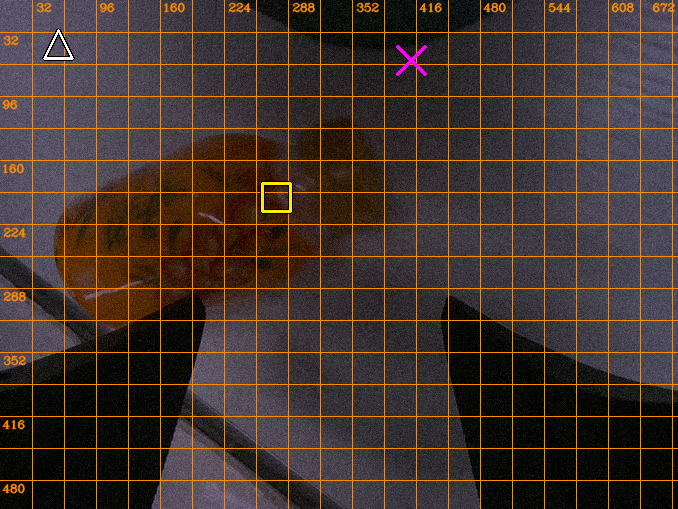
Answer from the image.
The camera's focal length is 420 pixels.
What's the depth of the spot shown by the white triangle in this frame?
0.221 m
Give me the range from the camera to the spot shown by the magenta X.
0.152 m
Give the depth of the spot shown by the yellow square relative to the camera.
0.126 m
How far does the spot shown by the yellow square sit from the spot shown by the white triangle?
0.190 m
